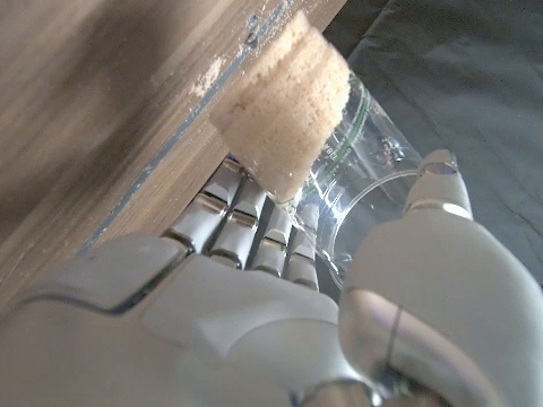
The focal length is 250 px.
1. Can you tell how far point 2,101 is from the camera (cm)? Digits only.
9.6
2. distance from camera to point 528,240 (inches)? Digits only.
23.4
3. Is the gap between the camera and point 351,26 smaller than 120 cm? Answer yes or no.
yes
